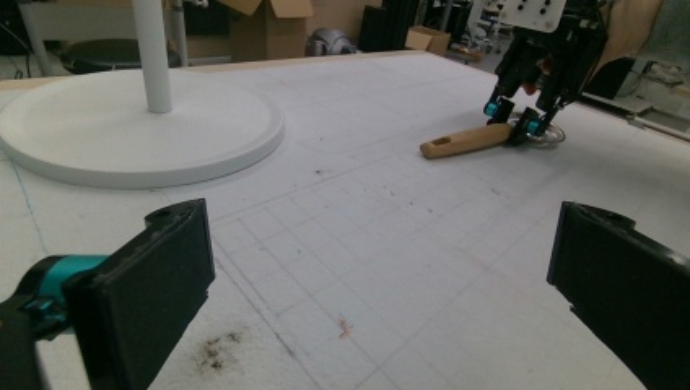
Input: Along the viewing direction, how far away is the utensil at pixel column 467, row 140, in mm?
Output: 338
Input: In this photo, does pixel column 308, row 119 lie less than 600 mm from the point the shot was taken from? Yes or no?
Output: Yes.
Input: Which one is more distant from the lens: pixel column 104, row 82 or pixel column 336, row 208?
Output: pixel column 104, row 82
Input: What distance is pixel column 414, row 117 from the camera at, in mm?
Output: 410
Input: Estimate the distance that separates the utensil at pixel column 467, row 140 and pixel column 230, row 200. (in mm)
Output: 228
